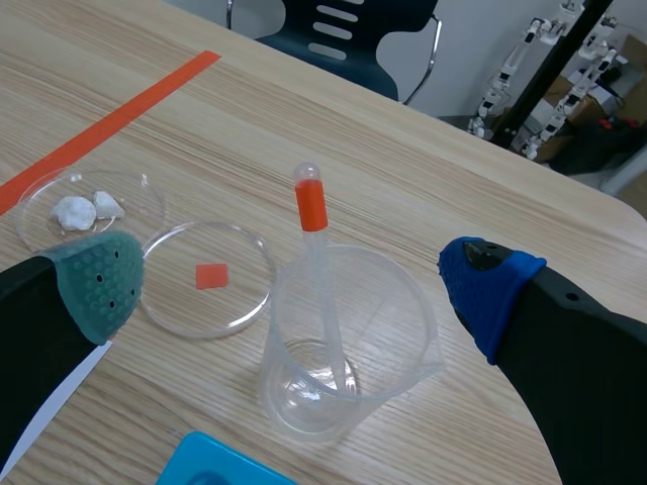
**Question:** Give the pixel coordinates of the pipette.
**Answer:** (311,207)

